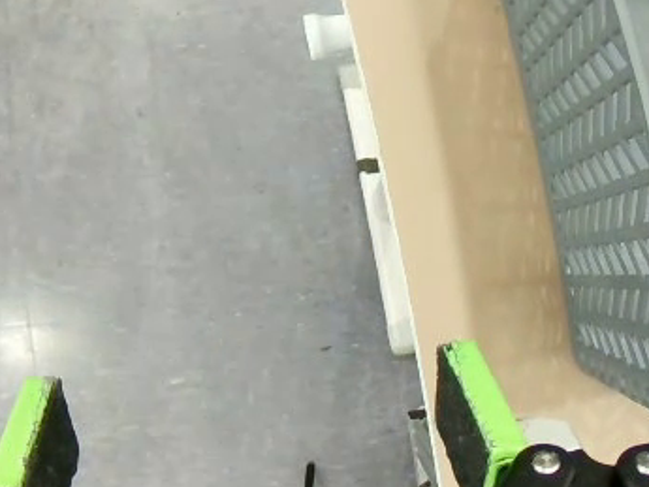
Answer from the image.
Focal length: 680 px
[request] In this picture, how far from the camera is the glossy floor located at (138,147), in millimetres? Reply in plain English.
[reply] It's 1198 millimeters away.
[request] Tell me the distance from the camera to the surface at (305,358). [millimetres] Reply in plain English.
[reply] It's 1177 millimeters away.
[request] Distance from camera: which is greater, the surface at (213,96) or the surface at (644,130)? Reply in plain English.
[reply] Looks like the surface at (213,96).
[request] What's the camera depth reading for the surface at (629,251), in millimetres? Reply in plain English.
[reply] About 229 millimeters.
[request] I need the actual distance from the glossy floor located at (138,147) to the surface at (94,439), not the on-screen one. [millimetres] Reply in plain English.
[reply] Just about 546 millimeters.
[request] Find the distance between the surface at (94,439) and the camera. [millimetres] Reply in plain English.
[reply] About 1172 millimeters.
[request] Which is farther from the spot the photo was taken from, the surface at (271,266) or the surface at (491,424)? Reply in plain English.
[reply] The surface at (271,266) is deeper.
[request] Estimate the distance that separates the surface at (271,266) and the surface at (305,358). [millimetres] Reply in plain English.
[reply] Straight line: 172 millimeters.
